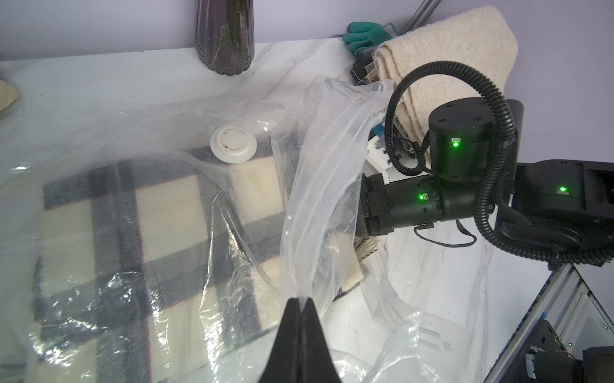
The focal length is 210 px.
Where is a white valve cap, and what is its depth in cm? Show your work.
Position in the image: (233, 145)
Opposite edges: (210, 137), (255, 152)
Apparent size = √((255 - 210)² + (152 - 137)²) = 47 px
Real size ≈ 6.8 cm
Depth = focal length × real size / apparent size = 210 × 6.8 / 47 = 30.4 cm
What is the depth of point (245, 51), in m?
0.371
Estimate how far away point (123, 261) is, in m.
0.257
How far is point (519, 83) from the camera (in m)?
0.545
